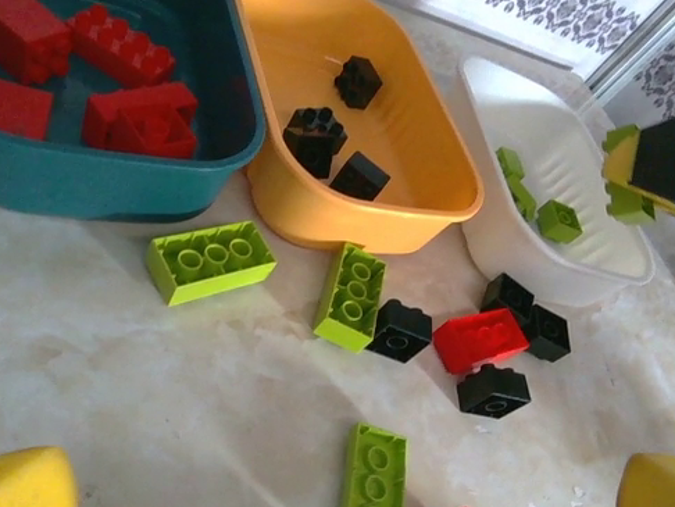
Horizontally in the image, the red lego at (20, 32) is, relative to the small black plastic brick at (402, 336), to the left.
For the small black plastic brick at (402, 336) versus the red lego at (20, 32) in the camera frame, the vertical direction is down.
